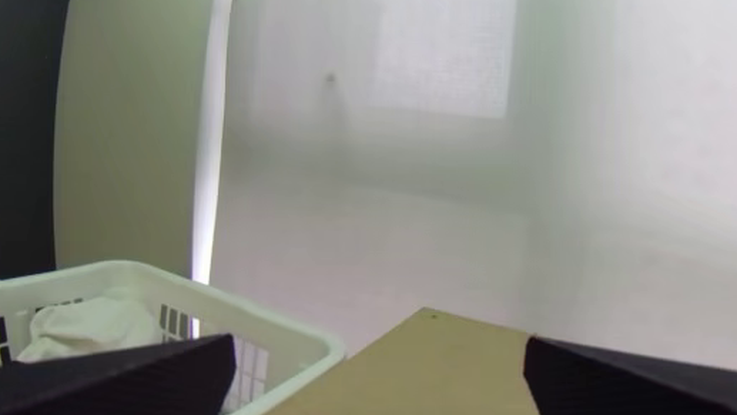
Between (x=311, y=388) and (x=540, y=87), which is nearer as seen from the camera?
(x=311, y=388)

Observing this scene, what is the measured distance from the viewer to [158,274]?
0.629m

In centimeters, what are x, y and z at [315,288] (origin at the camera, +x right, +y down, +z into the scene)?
(-8.0, 12.3, 73.7)

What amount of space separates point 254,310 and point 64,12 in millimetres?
945

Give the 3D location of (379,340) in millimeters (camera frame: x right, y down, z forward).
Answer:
(11, 136, 492)

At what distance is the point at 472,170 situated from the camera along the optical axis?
0.619m

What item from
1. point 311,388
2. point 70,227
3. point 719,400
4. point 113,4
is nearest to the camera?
point 719,400

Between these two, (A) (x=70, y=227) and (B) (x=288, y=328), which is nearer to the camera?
(B) (x=288, y=328)

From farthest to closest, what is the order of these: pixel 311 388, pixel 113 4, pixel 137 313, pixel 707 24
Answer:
pixel 113 4 → pixel 137 313 → pixel 707 24 → pixel 311 388

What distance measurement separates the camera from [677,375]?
0.201 ft

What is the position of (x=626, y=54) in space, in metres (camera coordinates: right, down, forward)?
(0.313, -0.189, 0.521)

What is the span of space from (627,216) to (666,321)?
147 millimetres

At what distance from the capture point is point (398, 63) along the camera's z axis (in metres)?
0.645

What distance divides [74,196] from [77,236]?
3.68 inches

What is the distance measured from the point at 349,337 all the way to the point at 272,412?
388 mm

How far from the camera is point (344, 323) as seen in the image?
2.373 ft

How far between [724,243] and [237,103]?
73.9cm

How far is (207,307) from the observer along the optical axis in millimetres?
586

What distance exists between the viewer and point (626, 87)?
52.7 centimetres

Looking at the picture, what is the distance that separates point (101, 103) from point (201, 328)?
612mm

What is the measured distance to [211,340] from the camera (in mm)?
95

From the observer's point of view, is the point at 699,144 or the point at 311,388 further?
the point at 699,144

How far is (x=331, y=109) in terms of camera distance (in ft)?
2.278
